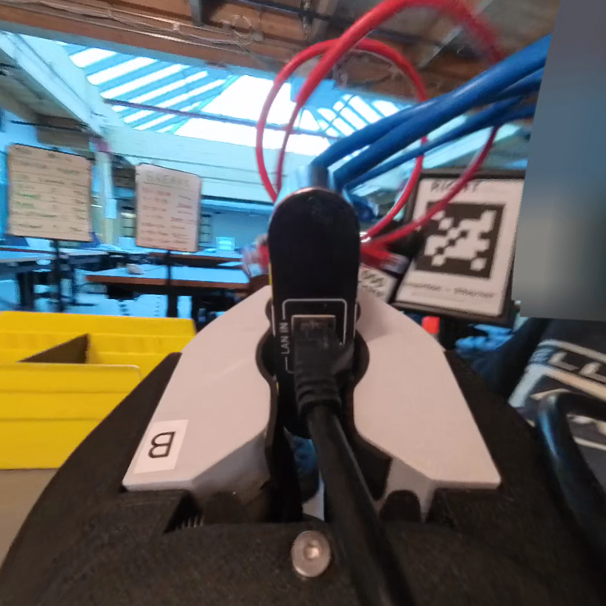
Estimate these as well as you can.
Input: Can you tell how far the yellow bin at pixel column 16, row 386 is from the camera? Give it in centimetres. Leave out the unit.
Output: 29
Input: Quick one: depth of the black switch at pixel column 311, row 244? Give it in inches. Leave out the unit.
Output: 3
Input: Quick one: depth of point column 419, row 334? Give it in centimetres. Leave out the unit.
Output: 10
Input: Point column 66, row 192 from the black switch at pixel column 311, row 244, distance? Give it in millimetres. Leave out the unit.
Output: 1598
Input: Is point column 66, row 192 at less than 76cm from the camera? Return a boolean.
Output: false
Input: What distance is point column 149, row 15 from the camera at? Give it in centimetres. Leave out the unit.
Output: 367
